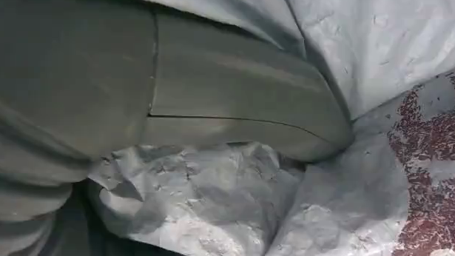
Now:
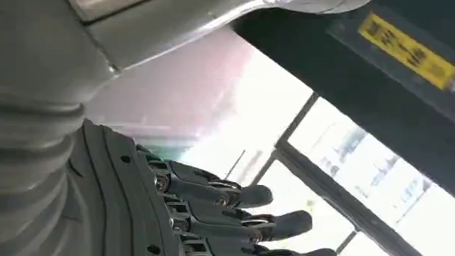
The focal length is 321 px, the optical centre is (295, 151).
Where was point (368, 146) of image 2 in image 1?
hidden
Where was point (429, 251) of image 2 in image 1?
out of view
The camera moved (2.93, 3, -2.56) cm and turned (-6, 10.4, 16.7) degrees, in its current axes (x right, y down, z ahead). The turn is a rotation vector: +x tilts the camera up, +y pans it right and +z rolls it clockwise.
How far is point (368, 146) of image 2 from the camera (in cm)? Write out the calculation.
In image 1: hidden, so can't triangulate
Estimated depth ~ 298.0 cm
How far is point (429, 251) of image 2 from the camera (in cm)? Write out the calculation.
In image 1: out of view, so can't triangulate
Estimated depth ~ 274.3 cm
